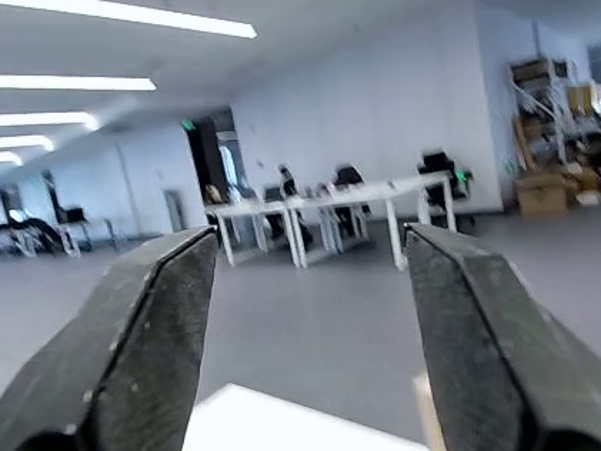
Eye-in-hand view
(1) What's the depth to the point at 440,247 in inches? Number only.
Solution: 3.1
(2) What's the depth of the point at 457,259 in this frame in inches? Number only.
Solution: 2.8
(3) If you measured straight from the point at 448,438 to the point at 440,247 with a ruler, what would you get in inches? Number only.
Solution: 1.3
